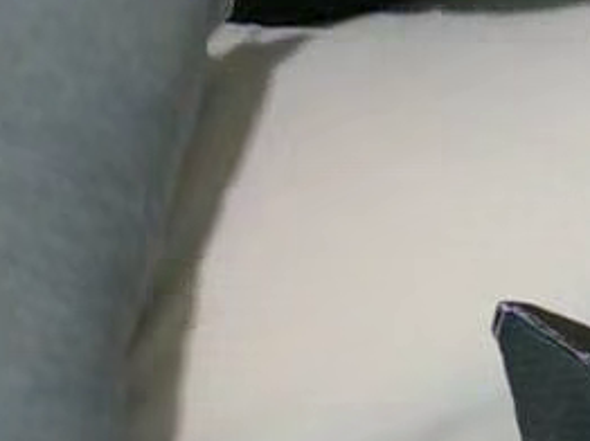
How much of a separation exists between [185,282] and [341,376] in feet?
0.250

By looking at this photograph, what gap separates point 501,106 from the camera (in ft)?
1.276

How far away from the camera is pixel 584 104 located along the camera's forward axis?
1.248 ft

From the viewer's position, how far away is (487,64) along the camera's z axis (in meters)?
0.405

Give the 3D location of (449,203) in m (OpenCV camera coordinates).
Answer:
(0.058, -0.006, 0.364)

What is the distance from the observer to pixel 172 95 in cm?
35.1

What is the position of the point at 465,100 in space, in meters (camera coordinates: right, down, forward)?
(0.070, -0.050, 0.396)

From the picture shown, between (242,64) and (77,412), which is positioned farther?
(242,64)

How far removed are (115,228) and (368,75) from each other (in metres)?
0.157

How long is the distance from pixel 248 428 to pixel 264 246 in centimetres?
7.9

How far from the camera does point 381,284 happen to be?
13.66 inches

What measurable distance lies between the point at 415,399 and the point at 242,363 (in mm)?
63

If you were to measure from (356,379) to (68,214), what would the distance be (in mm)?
116

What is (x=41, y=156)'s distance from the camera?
0.982 feet

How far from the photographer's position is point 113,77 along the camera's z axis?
0.329 metres

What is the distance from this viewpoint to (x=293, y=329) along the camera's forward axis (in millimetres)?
341

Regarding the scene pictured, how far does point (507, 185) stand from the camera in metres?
0.364

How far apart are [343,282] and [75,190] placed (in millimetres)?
109

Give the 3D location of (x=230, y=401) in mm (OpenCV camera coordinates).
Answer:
(-24, 65, 328)
